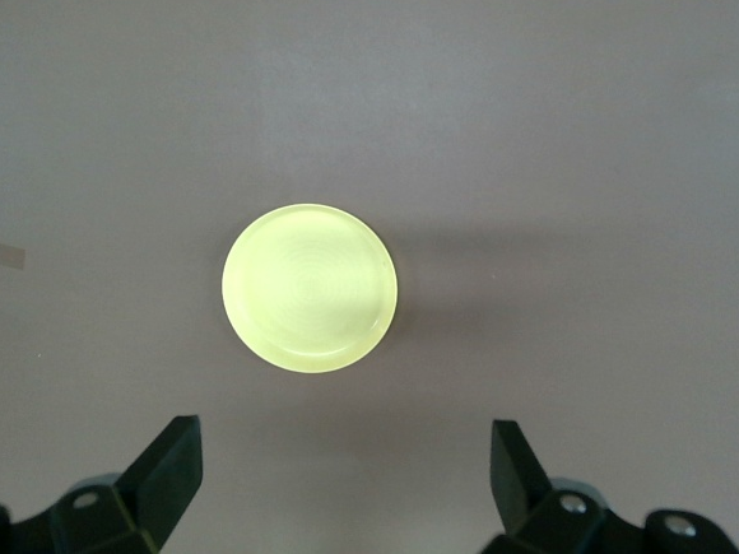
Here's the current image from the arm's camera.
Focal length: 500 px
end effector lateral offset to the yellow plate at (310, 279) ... 2.5 inches left
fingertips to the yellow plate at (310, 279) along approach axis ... 14.7 inches
